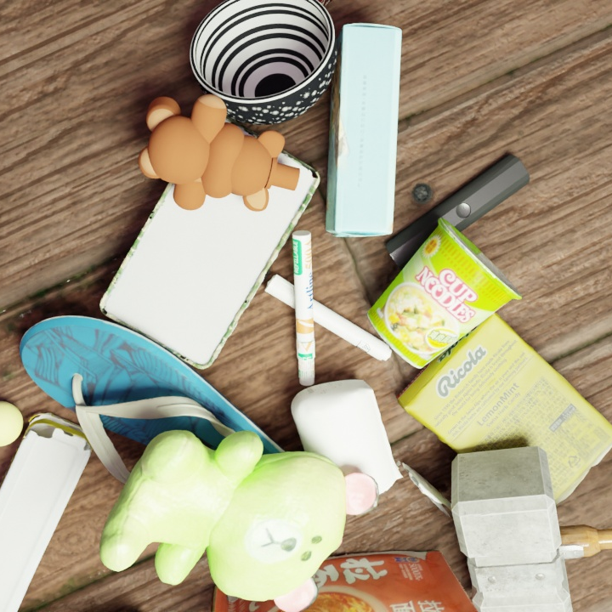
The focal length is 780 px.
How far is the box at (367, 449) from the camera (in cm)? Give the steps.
Opposite edges: (355, 379), (447, 514)
Actual size across the view ~ 14.8 cm
Size in the image = sqrt((447 - 355)**2 + (514 - 379)**2) = 163 px
Distance = focal length * actual size / size in the image = 780 * 14.8 / 163 = 70.8 cm
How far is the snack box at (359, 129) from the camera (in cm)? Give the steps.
Opposite edges: (368, 24), (359, 236)
Actual size across the view ~ 18.4 cm
Size in the image = sqrt((368 - 359)**2 + (236 - 24)**2) = 212 px
Distance = focal length * actual size / size in the image = 780 * 18.4 / 212 = 67.7 cm
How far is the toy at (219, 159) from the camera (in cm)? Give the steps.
Opposite edges: (140, 168), (298, 168)
Actual size across the view ~ 12.9 cm
Size in the image = 298 - 140 = 158 px
Distance = focal length * actual size / size in the image = 780 * 12.9 / 158 = 63.7 cm
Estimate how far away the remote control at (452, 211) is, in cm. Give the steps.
Opposite edges: (392, 259), (523, 164)
Actual size across the view ~ 14.9 cm
Size in the image = sqrt((523 - 392)**2 + (259 - 164)**2) = 162 px
Distance = focal length * actual size / size in the image = 780 * 14.9 / 162 = 71.7 cm
